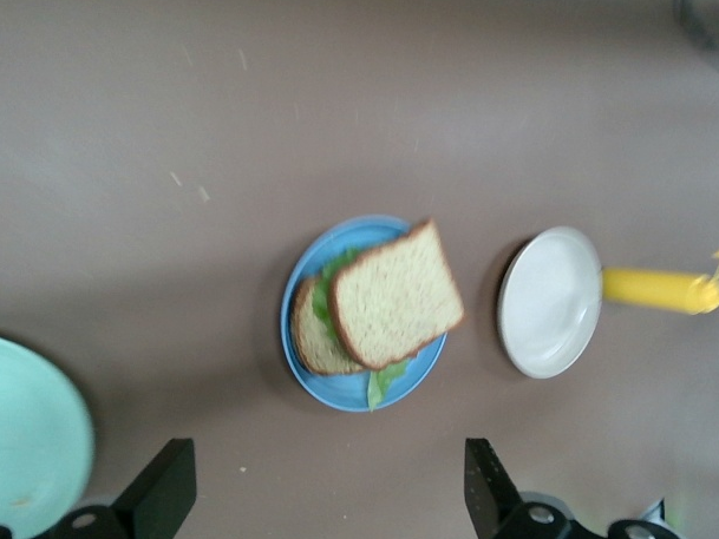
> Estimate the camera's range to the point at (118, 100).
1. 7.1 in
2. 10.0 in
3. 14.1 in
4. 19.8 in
3. 14.1 in
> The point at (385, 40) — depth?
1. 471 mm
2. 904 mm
1. 471 mm
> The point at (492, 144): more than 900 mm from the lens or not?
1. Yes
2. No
2. No
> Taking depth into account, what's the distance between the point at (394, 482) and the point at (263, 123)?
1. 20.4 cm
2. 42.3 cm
2. 42.3 cm
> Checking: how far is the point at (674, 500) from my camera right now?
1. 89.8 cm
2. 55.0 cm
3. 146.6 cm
1. 89.8 cm
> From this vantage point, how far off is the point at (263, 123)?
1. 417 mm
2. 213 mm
1. 417 mm
